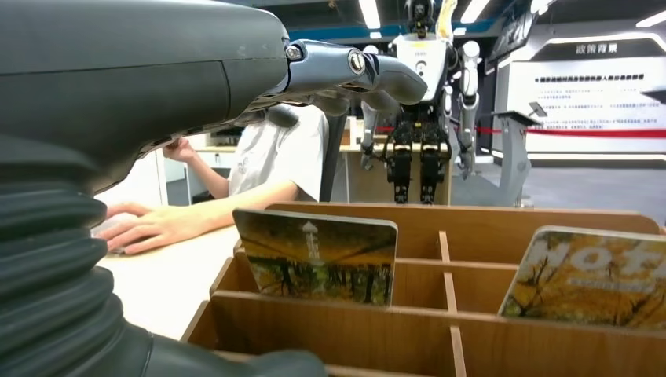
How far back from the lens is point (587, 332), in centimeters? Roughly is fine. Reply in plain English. Point (587, 332) is at a depth of 11 centimeters.
